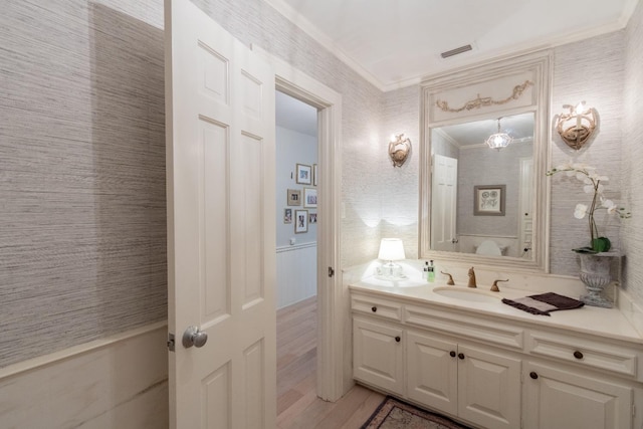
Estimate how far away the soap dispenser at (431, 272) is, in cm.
230.1
